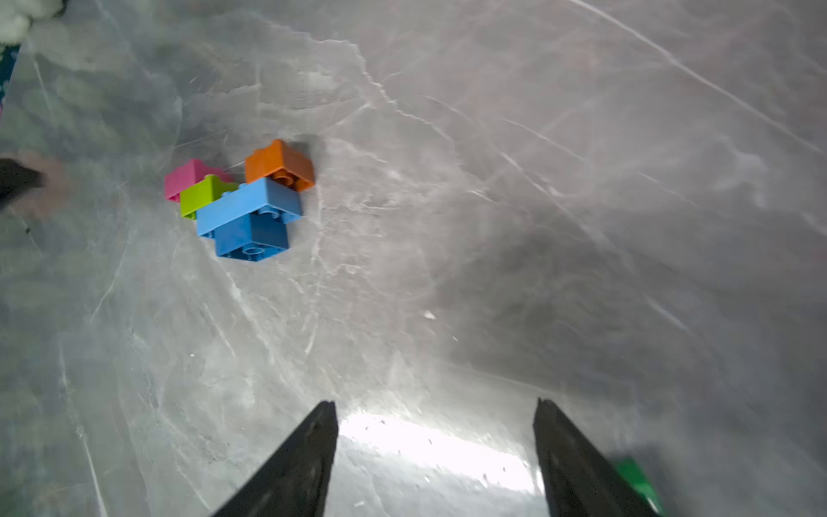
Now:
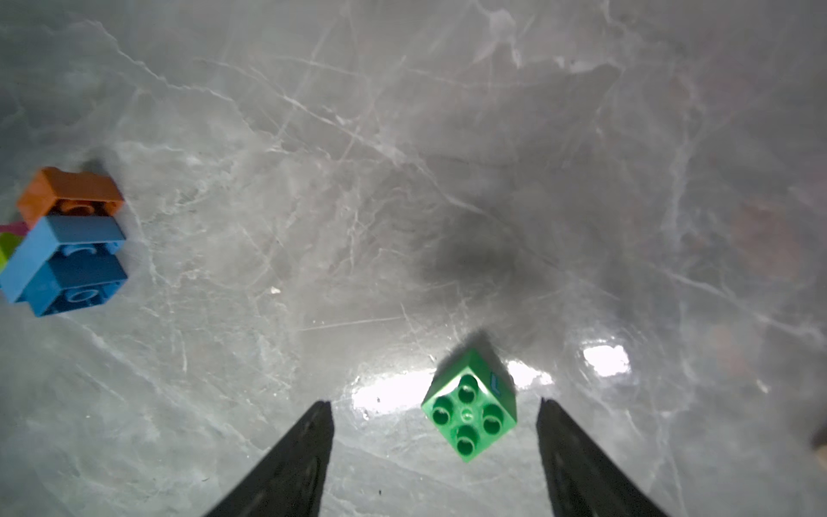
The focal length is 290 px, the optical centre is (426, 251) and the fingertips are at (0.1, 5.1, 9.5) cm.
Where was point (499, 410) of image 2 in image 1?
out of view
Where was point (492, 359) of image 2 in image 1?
[657, 481]
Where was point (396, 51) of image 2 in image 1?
[630, 154]
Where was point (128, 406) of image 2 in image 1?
[236, 362]
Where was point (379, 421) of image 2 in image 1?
[497, 492]
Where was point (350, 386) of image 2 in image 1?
[476, 442]
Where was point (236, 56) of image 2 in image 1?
[469, 107]
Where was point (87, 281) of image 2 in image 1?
[264, 241]
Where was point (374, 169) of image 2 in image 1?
[574, 245]
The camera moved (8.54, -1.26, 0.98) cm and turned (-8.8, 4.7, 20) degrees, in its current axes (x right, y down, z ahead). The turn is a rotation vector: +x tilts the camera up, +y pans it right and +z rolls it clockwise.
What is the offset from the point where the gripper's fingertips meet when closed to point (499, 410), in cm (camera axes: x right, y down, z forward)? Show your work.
Match in image 1: out of view, so can't triangulate
Depth ≈ 12.6 cm
Right of the camera ≈ 3.1 cm
Down from the camera ≈ 6.5 cm
From the fingertips = (right, down, depth) − fingertips = (3.1, 6.5, 12.6) − (0.1, 5.1, 9.5) = (3.0, 1.4, 3.1) cm
If I closed now, would that point be between the fingertips? no
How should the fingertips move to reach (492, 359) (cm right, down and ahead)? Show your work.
Match in image 1: (657, 481)
Lens distortion: small
Corrected for the turn = (657, 481) rotated by (8.8, -4.7, -20) degrees = (653, 332)
Disparity in x = 653 − 492 = 161 px
Pixels from centre = 653 − 426 = 227 px
Depth = (focal length × move right − pixels from centre × move ahead) / disparity = (290 × 8.54 − 227 × 0.98) / 161 = (2476.6 − 222.46) / 161 = 2254.14 / 161 = 14.0 cm
Right of the camera ≈ 3.2 cm
Down from the camera ≈ 4.8 cm
From the fingertips = (right, down, depth) − fingertips = (3.2, 4.8, 14.0) − (0.1, 5.1, 9.5) = (3.1, -0.3, 4.5) cm
If I closed now, would that point be between the fingertips? no
